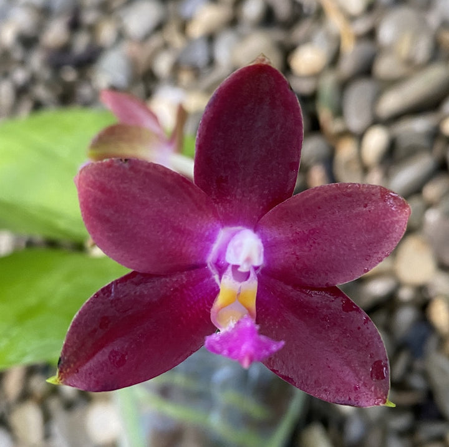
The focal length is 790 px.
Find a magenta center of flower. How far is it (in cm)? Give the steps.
Position in the image: (238, 298)
Endpoints: (234, 228), (242, 365)
Span in pixels = sqrt((242 - 234)^2 + (365 - 228)^2) = 137 px
Real span: about 2.1 cm
Distance from the camera = focal length * real span / span in pixels = 790 * 2.1 / 137 = 12.1 cm
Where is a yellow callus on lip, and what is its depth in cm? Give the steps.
Position in the image: (234, 300)
Endpoints: (218, 328), (252, 269)
Span in pixels = sqrt((252 - 218)^2 + (328 - 269)^2) = 68 px
Real span: about 1.1 cm
Distance from the camera = focal length * real span / span in pixels = 790 * 1.1 / 68 = 12.8 cm
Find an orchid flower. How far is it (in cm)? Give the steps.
Position in the image: (235, 256)
Endpoints: (83, 306), (402, 234)
Span in pixels = sqrt((402 - 83)^2 + (306 - 234)^2) = 327 px
Real span: about 5.0 cm
Distance from the camera = focal length * real span / span in pixels = 790 * 5.0 / 327 = 12.1 cm
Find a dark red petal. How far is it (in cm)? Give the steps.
Position in the image: (249, 144)
Endpoints: (236, 224), (261, 63)
Span in pixels = sqrt((261 - 236)^2 + (224 - 63)^2) = 163 px
Real span: about 2.4 cm
Distance from the camera = focal length * real span / span in pixels = 790 * 2.4 / 163 = 11.6 cm
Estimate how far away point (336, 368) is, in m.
0.122
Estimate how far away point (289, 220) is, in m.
0.123
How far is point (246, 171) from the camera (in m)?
0.122
